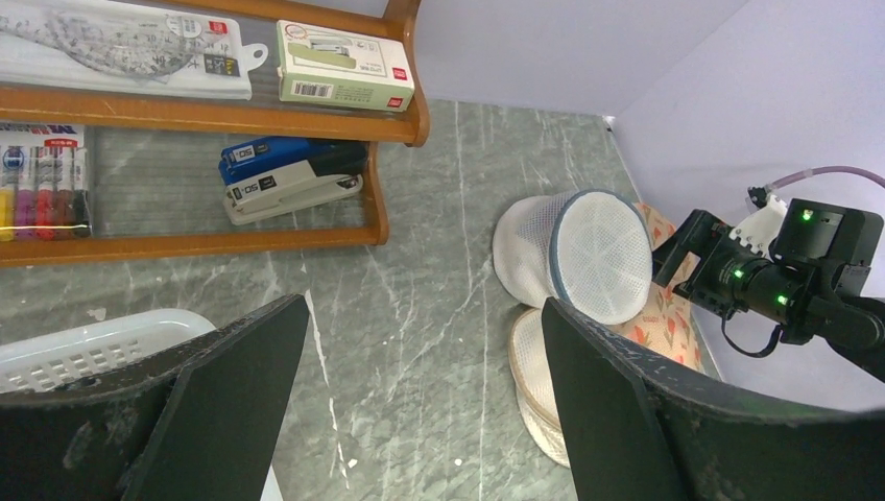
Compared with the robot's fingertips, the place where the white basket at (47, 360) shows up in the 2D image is lower.
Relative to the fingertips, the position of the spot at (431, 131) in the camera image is higher.
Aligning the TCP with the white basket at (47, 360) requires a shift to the left.
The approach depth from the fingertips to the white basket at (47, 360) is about 4.3 cm.
